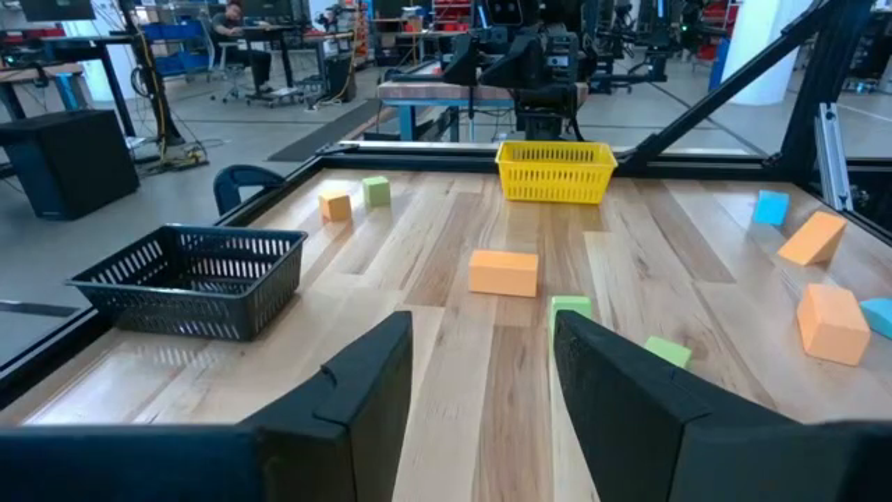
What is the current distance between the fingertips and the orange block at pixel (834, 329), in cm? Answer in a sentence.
From the end effector fingertips to the orange block at pixel (834, 329) it is 33.7 cm.
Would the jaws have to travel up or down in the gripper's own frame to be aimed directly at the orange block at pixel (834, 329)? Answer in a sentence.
In gripper coordinates, the vertical direction toward the orange block at pixel (834, 329) is down.
